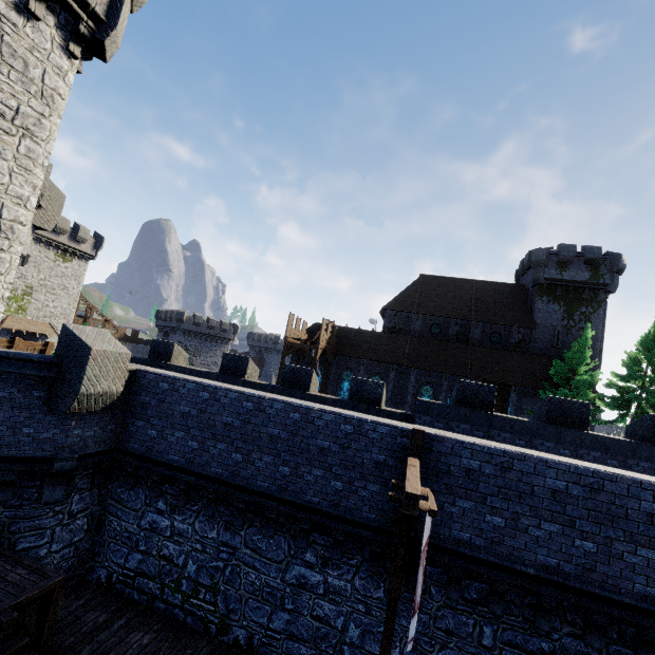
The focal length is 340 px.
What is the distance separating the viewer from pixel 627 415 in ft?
86.9

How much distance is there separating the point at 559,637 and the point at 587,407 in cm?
685

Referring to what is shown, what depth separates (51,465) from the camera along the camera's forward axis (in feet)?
30.2

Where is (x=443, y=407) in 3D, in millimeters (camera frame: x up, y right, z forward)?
(-2866, 4154, 12039)

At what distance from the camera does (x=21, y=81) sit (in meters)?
8.29

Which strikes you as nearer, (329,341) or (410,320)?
(329,341)

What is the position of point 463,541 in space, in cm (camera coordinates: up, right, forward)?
(-518, 329, 807)

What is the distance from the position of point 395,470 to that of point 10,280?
36.2ft

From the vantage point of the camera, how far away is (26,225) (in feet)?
29.3

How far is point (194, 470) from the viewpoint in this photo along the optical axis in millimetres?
9993

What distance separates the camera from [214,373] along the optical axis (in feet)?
48.9

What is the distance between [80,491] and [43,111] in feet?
35.3

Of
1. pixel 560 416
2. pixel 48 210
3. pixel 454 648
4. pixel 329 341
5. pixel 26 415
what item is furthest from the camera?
pixel 329 341

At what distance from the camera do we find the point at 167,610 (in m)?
10.1

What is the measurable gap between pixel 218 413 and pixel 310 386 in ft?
15.2

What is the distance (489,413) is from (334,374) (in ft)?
78.0

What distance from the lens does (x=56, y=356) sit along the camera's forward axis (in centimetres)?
927

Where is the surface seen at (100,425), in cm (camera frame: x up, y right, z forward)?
(-295, -683, 1023)

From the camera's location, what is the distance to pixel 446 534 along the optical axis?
8186mm

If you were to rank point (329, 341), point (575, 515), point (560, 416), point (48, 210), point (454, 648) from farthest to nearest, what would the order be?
point (329, 341) > point (48, 210) > point (560, 416) > point (454, 648) > point (575, 515)

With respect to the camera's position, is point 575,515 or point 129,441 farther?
point 129,441

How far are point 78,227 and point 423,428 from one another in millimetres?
48117

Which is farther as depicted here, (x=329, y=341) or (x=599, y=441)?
(x=329, y=341)
